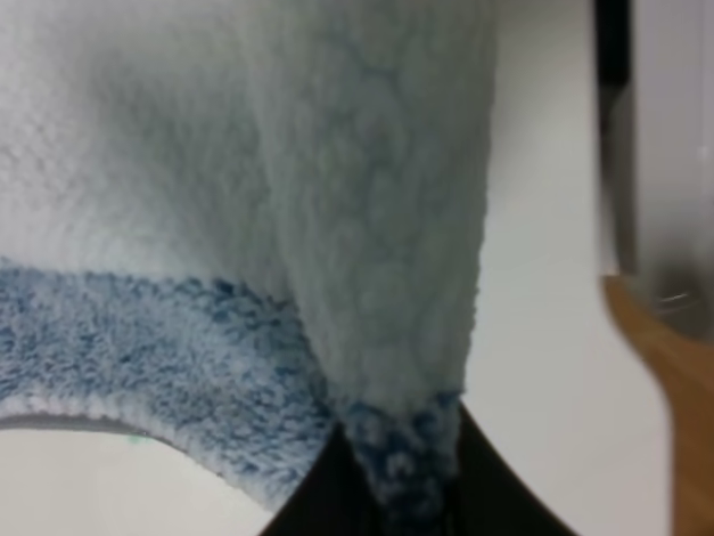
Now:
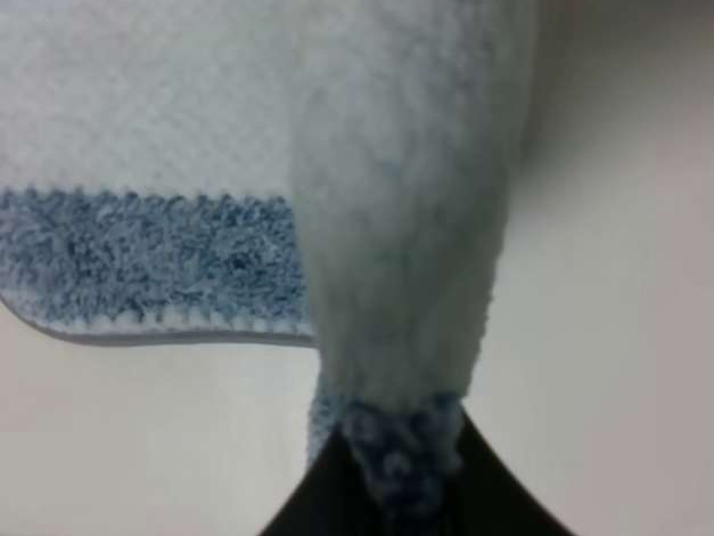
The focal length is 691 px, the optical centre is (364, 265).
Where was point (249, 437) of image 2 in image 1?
[41, 525]
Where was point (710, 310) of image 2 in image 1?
[485, 318]
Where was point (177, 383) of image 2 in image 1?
out of view
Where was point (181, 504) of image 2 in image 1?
out of view
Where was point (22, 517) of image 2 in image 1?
out of view
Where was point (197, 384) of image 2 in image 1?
out of view
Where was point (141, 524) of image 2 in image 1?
out of view
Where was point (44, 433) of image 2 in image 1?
out of view
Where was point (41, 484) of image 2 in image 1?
out of view
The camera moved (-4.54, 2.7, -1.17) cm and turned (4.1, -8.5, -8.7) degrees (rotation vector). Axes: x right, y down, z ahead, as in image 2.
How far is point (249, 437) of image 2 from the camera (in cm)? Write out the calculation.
Match in image 1: (41, 525)
Lens distortion: small
Without the rotation = (41, 525) rotated by (-4.1, 8.5, 8.7) degrees = (114, 522)
Shift in x = 114 - 249 = -135 px
Pixels from centre = 114 - 364 = -250 px
Depth = (focal length × move right - pixels from centre × move ahead) / shift = (691 × (-4.54) - (-250) × (-1.17)) / (-135) = (-3137.14 - 292.5) / (-135) = -3429.64 / (-135) = 25.4 cm
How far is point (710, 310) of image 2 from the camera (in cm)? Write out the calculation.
Match in image 1: (485, 318)
Lens distortion: small
Without the rotation = (485, 318) rotated by (-4.1, 8.5, 8.7) degrees = (582, 398)
Shift in x = 582 - 710 = -128 px
Pixels from centre = 582 - 364 = 218 px
Depth = (focal length × move right - pixels from centre × move ahead) / shift = (691 × (-4.54) - 218 × (-1.17)) / (-128) = (-3137.14 - (-255.06)) / (-128) = -2882.08 / (-128) = 22.5 cm
